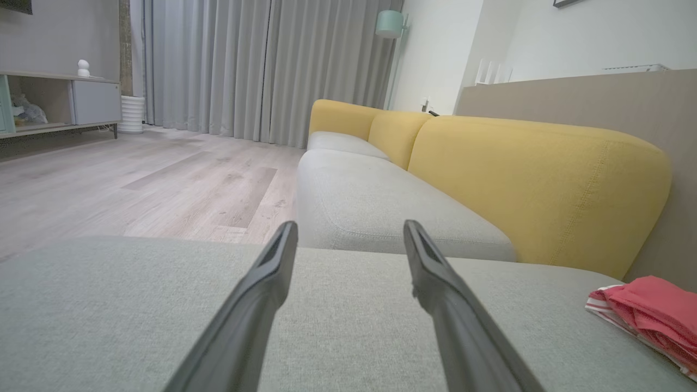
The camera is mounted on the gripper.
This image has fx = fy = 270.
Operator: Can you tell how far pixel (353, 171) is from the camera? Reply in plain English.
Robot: The depth is 1.0 m.
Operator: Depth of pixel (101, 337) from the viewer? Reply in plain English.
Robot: 0.2 m, roughly.
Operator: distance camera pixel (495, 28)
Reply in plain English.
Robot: I'd estimate 1.7 m.
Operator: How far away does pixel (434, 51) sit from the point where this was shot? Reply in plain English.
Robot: I'd estimate 2.2 m.
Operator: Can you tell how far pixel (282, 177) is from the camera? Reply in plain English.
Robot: It's roughly 2.1 m from the lens.
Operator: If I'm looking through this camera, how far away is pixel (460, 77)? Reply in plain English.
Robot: Estimated at 1.8 m.
